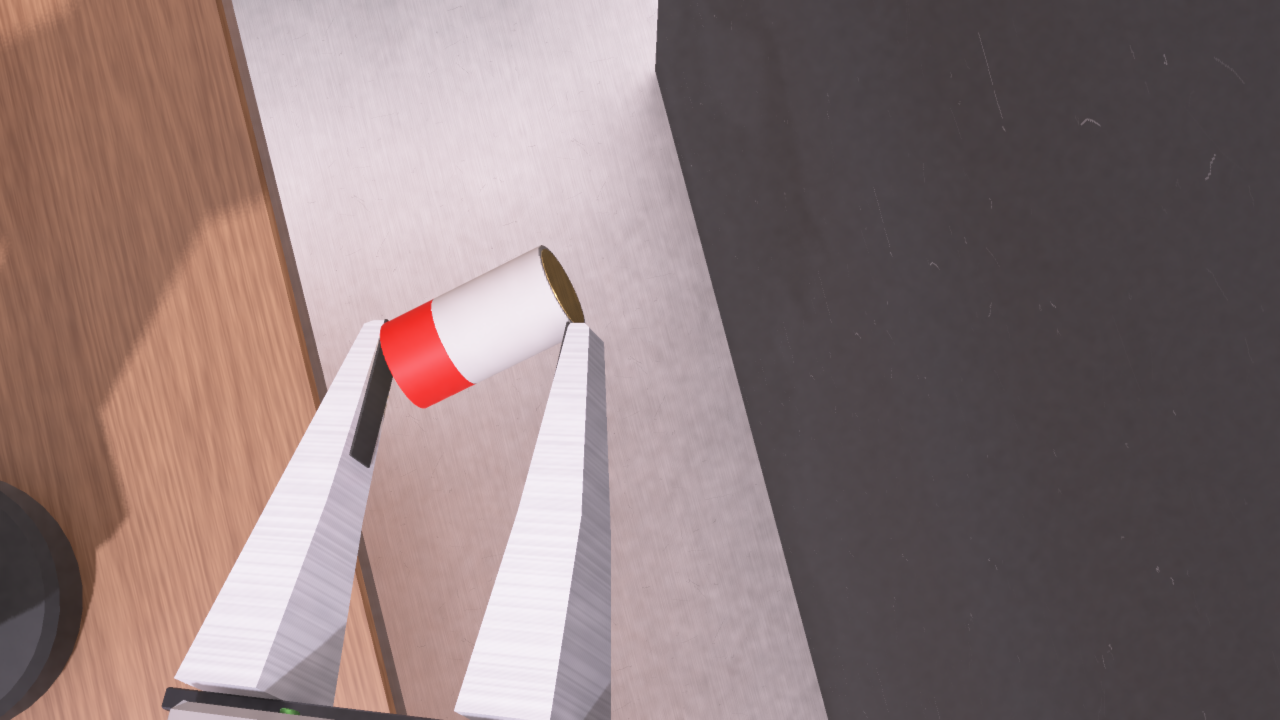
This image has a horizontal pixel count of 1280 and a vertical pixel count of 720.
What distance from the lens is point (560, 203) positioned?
1.650 meters

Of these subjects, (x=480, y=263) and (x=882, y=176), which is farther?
(x=480, y=263)

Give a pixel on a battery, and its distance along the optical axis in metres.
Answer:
(480,327), 0.494 metres

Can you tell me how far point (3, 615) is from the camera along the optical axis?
64.2 centimetres

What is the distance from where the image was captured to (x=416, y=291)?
1643 millimetres

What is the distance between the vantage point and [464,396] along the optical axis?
163.4cm

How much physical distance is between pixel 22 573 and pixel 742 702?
3.398ft

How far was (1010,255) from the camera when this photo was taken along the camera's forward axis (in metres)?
0.527

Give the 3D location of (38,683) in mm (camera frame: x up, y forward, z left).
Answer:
(-113, 650, 210)

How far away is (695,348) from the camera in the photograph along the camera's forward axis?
163.8cm

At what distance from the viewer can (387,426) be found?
1631 millimetres

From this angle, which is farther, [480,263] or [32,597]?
[480,263]

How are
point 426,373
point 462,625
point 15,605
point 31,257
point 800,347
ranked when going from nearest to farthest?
1. point 426,373
2. point 15,605
3. point 31,257
4. point 800,347
5. point 462,625

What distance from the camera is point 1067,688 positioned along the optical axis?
1.972 ft

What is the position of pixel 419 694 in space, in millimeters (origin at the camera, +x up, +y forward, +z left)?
(-288, 1609, 190)

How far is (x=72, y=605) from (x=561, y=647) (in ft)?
0.938

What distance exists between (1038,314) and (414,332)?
170mm

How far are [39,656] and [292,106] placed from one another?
107.2cm
